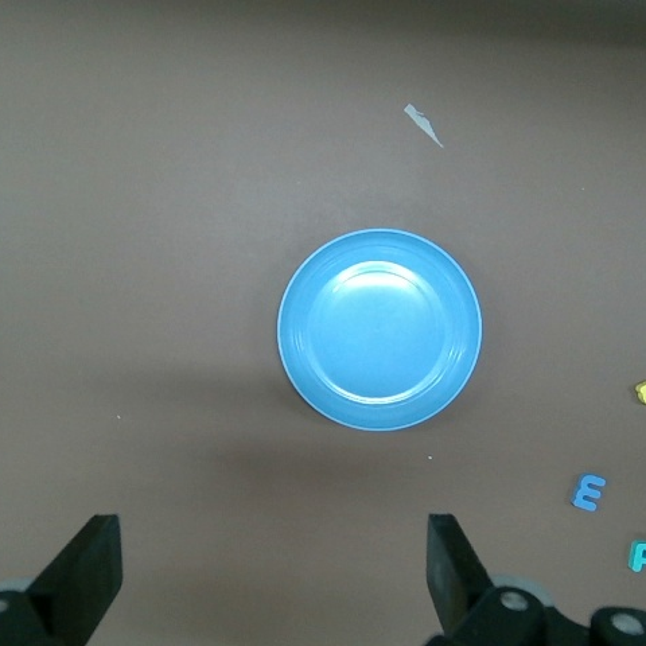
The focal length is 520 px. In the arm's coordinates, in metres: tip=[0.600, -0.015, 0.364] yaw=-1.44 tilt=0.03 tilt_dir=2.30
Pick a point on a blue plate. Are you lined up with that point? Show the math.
Blue plate: pixel (380, 310)
Spot straight below the gripper: (306, 354)
Offset right in the picture ≈ 0.074 m
Offset up in the picture ≈ 0.043 m
Picture right, in the arm's axes = (cos(yaw), sin(yaw)) = (cos(-1.44), sin(-1.44)) = (0.130, -0.991)
Picture up, in the arm's axes = (-sin(yaw), cos(yaw)) = (0.991, 0.130)
Move = offset right × picture right + offset up × picture up = 0.074 × (0.130, -0.991) + 0.043 × (0.991, 0.130) = (0.052, -0.068) m
Target = tip + move = (0.600, -0.015) + (0.052, -0.068) = (0.652, -0.083) m
Length of the move = √(0.052² + (-0.068)²) = 0.086 m
Lined up (within 0.02 m)? 0.086 ≥ 0.02, so no
